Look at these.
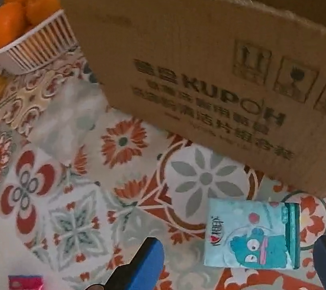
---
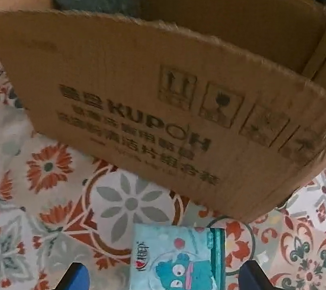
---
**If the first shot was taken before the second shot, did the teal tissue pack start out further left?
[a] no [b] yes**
[a]

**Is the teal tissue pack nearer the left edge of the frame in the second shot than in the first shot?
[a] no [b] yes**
[b]

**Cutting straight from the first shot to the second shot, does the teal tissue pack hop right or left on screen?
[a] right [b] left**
[b]

